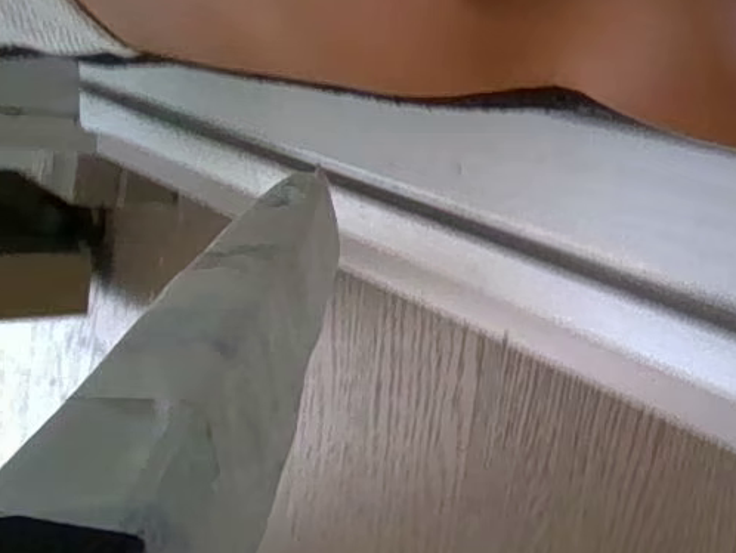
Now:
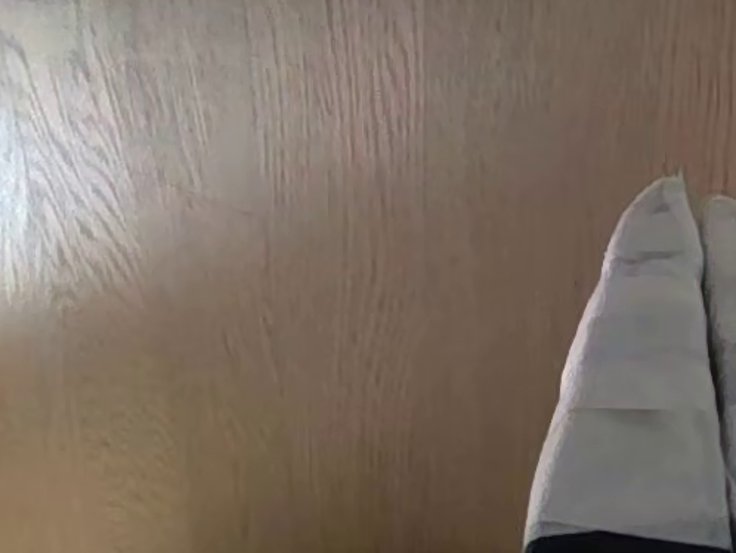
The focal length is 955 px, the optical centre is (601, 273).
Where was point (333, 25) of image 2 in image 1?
[379, 419]
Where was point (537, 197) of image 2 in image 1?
out of view
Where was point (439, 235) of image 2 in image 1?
out of view
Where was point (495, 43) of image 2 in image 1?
[541, 490]
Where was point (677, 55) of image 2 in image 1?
out of view
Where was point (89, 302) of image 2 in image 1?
out of view
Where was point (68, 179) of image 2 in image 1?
hidden
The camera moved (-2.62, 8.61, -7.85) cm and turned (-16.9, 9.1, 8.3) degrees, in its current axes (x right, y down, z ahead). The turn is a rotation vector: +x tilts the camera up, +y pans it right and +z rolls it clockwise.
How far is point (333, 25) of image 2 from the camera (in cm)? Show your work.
Match in image 1: (379, 419)
Lens distortion: small
With the camera's turn undone = (379, 419) rotated by (16.9, -9.1, -8.3) degrees = (217, 179)
Shift in y = 179 - 25 = 154 px
Pixels from centre = 179 - 273 = -94 px
Depth = (focal length * move down - pixels from centre * move ahead) / shift = (955 * 8.61 - (-94) * (-7.85)) / 154 = (8222.55 - 737.9) / 154 = 7484.65 / 154 = 48.6 cm
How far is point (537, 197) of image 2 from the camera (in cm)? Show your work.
Match in image 1: out of view, so can't triangulate
Estimated depth ≈ 45.0 cm
